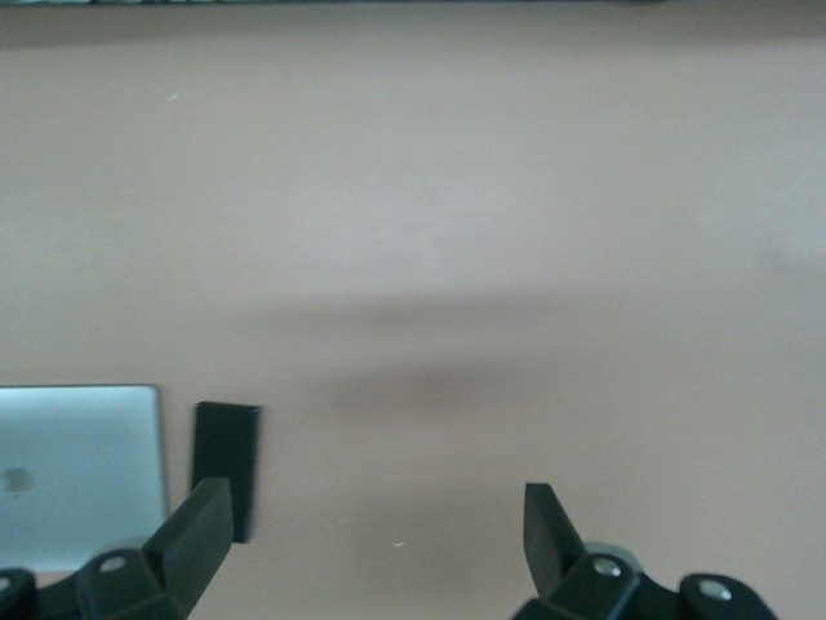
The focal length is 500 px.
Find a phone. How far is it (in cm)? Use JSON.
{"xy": [226, 454], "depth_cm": 55.1}
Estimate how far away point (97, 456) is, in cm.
54.9
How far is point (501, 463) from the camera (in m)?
0.567
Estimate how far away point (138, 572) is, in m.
0.105
